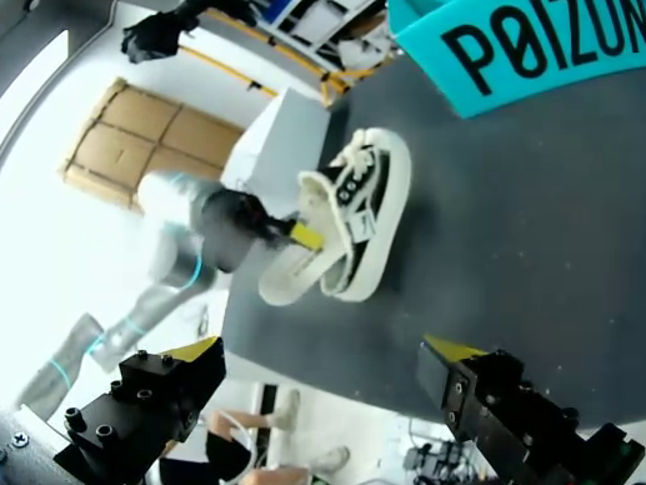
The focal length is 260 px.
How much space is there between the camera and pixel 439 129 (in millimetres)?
333

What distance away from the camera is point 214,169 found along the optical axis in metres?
1.553

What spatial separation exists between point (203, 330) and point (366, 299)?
4.463 feet

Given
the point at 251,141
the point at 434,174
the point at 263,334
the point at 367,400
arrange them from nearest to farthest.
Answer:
the point at 367,400 < the point at 434,174 < the point at 263,334 < the point at 251,141

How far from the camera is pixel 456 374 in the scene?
2.85 inches

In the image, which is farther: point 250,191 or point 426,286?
point 250,191

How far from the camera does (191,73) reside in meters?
1.664

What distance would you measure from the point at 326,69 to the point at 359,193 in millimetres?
2443

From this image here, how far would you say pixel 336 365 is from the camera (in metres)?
0.338

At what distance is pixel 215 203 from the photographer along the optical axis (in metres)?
0.362

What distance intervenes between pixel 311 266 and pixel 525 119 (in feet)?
1.082

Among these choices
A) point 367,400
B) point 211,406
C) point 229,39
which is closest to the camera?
point 367,400

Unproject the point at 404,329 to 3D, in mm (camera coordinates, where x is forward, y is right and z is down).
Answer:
(278, 92, 98)

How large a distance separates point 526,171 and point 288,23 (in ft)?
8.303

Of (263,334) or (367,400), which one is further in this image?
(263,334)

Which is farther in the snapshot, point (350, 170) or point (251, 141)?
point (251, 141)

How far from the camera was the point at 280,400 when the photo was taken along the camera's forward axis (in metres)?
1.545

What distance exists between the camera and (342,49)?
204.5 centimetres

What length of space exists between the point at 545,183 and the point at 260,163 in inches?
18.79

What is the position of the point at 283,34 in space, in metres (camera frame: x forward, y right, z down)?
(1.798, -0.353, -1.851)

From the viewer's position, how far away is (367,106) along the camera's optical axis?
0.516 m

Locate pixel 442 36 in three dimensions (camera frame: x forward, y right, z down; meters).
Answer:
(0.195, 0.126, -0.219)

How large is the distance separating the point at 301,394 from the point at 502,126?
1676mm
